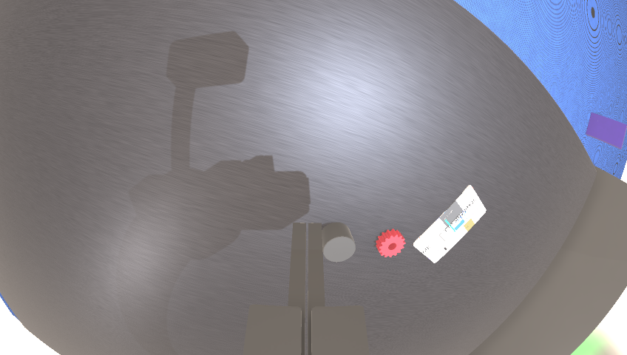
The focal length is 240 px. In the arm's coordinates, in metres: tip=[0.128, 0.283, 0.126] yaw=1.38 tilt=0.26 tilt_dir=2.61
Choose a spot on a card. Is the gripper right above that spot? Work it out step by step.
Card: pixel (451, 225)
Going straight down, the gripper lands at: (298, 169)
Offset right in the image ≈ 0.160 m
Offset up in the image ≈ -0.065 m
Image right, in the arm's axes = (cos(yaw), sin(yaw)) = (cos(1.38), sin(1.38)) = (0.190, 0.982)
Image up, in the arm's axes = (-sin(yaw), cos(yaw)) = (-0.982, 0.190)
Move = offset right × image right + offset up × image up = 0.160 × (0.190, 0.982) + (-0.065) × (-0.982, 0.190) = (0.094, 0.145) m
Goal = tip + move = (0.128, 0.283) + (0.094, 0.145) = (0.222, 0.428) m
Distance to move = √(0.094² + 0.145²) = 0.173 m
Lined up (within 0.02 m)? 0.173 ≥ 0.02, so no
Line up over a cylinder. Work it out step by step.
Cylinder: pixel (337, 242)
Going straight down, the gripper lands at: (298, 169)
Offset right in the image ≈ 0.030 m
Offset up in the image ≈ -0.054 m
Image right, in the arm's axes = (cos(yaw), sin(yaw)) = (cos(1.38), sin(1.38)) = (0.190, 0.982)
Image up, in the arm's axes = (-sin(yaw), cos(yaw)) = (-0.982, 0.190)
Move = offset right × image right + offset up × image up = 0.030 × (0.190, 0.982) + (-0.054) × (-0.982, 0.190) = (0.059, 0.019) m
Goal = tip + move = (0.128, 0.283) + (0.059, 0.019) = (0.187, 0.302) m
Distance to move = √(0.059² + 0.019²) = 0.062 m
Lined up already (within 0.02 m)? 0.062 ≥ 0.02, so no
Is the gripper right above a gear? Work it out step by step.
Gear: pixel (390, 239)
Going straight down, the gripper lands at: (298, 169)
Offset right in the image ≈ 0.082 m
Offset up in the image ≈ -0.065 m
Image right, in the arm's axes = (cos(yaw), sin(yaw)) = (cos(1.38), sin(1.38)) = (0.190, 0.982)
Image up, in the arm's axes = (-sin(yaw), cos(yaw)) = (-0.982, 0.190)
Move = offset right × image right + offset up × image up = 0.082 × (0.190, 0.982) + (-0.065) × (-0.982, 0.190) = (0.079, 0.068) m
Goal = tip + move = (0.128, 0.283) + (0.079, 0.068) = (0.207, 0.351) m
Distance to move = √(0.079² + 0.068²) = 0.104 m
Lined up (within 0.02 m)? 0.104 ≥ 0.02, so no
